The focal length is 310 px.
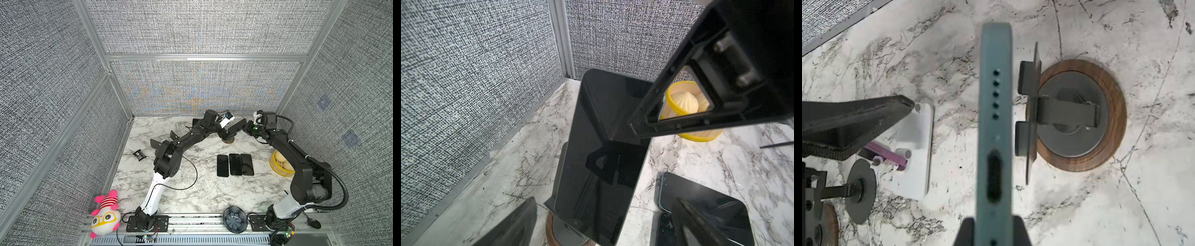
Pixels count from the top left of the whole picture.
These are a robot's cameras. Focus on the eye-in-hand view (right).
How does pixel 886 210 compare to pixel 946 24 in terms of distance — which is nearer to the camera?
pixel 946 24

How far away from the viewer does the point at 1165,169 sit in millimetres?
244

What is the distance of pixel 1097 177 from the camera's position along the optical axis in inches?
10.80

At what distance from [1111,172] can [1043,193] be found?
6.6 centimetres

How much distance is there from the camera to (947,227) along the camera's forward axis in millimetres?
373

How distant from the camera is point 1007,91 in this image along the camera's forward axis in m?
0.066

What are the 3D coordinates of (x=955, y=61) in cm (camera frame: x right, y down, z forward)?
(-5.6, -7.5, 38.3)

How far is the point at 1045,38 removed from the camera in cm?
30.8

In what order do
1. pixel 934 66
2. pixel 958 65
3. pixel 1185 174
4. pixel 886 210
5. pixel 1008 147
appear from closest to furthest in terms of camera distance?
pixel 1008 147 < pixel 1185 174 < pixel 958 65 < pixel 934 66 < pixel 886 210

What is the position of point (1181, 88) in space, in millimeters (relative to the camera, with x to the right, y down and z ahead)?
(138, -26, 237)

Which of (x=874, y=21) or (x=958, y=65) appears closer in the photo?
(x=958, y=65)

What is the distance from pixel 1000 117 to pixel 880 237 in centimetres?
43.6

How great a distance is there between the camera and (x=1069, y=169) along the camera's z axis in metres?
0.285

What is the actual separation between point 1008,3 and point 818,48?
49.5 cm

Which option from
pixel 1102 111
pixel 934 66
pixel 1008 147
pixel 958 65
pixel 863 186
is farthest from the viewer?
pixel 863 186

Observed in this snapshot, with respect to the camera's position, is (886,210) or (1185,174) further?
(886,210)

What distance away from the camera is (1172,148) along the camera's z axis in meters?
0.240

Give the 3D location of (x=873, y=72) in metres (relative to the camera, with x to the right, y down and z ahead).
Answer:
(-0.208, -0.079, 0.496)

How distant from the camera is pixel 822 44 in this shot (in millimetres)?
650

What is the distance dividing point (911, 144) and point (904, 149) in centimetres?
1.1

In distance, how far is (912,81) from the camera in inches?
17.00

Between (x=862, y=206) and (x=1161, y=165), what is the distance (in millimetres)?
405

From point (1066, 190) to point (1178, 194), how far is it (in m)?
0.087
